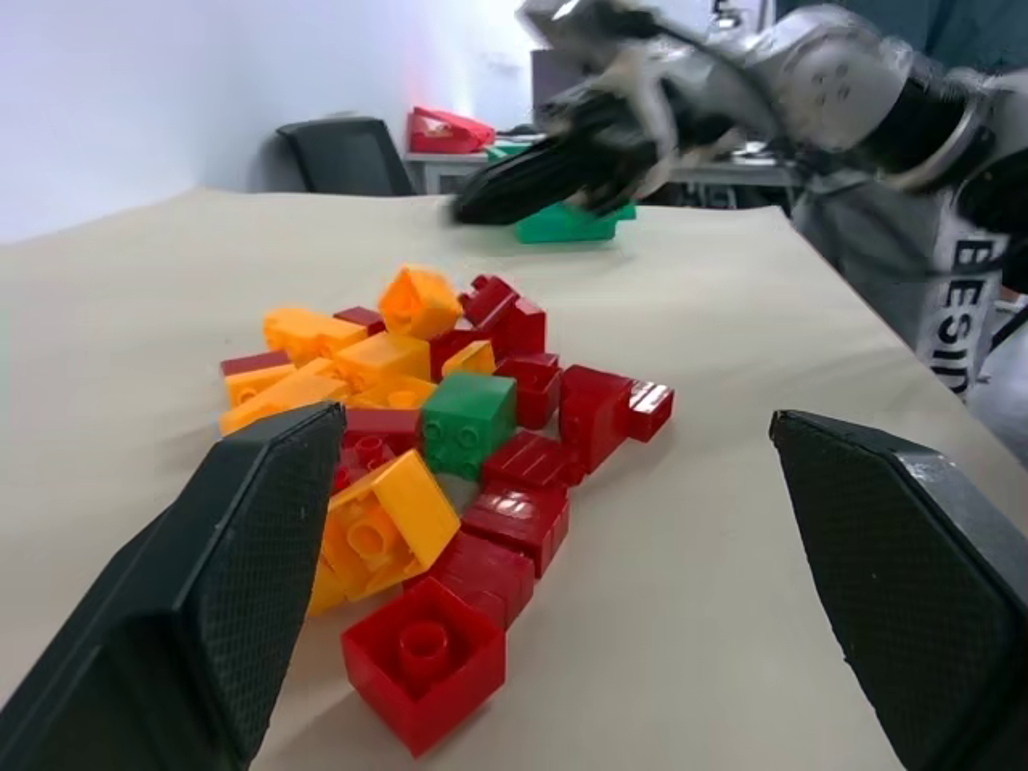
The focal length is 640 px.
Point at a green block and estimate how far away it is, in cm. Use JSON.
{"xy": [469, 416], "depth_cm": 25.2}
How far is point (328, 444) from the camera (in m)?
0.096
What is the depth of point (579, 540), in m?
0.238
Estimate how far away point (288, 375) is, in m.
0.283
